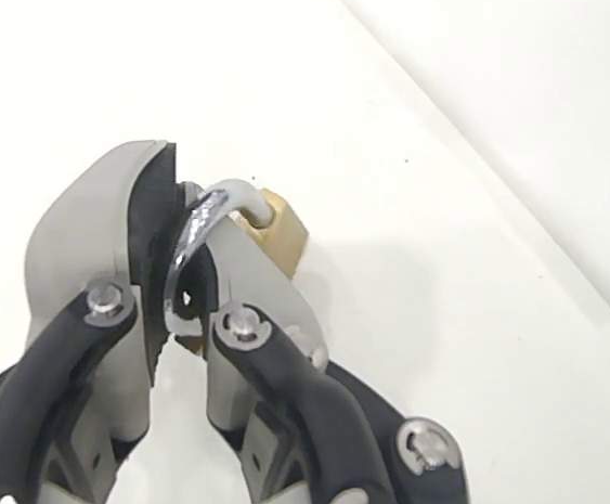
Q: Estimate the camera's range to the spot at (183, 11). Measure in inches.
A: approx. 6.5 inches
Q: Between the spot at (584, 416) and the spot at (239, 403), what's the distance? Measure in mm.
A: approx. 122 millimeters
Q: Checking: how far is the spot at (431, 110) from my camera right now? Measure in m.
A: approx. 0.166 meters
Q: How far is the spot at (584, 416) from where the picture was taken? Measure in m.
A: approx. 0.165 meters
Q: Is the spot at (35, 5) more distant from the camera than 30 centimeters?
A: no
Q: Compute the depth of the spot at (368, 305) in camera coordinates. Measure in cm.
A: approx. 16.3 centimeters
